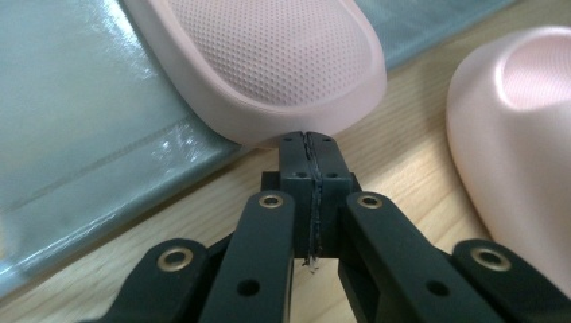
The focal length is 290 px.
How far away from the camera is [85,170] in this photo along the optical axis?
117 mm

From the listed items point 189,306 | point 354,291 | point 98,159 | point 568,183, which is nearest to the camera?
point 189,306

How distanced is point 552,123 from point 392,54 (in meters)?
0.08

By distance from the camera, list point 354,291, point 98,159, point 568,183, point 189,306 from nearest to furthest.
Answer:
point 189,306
point 354,291
point 568,183
point 98,159

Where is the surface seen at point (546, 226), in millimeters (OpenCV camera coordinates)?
(96, 24, 106)

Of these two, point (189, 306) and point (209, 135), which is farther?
point (209, 135)

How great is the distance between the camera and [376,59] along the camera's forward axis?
0.376 ft

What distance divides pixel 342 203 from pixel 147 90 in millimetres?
107

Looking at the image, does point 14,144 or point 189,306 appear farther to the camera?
point 14,144

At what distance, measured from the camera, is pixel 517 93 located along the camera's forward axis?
12.3cm

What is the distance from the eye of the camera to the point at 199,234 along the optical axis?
0.381 ft

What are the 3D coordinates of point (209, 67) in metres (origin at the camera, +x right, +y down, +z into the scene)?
(-0.029, -0.036, 0.114)

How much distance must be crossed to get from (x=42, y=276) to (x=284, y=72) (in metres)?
0.12

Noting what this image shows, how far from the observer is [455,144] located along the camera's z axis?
0.446 ft

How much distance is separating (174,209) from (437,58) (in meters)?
0.17

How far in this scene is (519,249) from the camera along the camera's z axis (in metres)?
0.12

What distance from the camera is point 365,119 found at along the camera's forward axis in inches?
5.84

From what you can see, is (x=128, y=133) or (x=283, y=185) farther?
(x=128, y=133)

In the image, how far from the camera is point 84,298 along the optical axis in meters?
0.10

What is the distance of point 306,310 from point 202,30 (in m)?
0.12

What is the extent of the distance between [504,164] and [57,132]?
18.5cm

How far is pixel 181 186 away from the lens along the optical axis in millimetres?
121

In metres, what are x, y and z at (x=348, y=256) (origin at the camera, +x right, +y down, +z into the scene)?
(0.017, 0.026, 0.079)
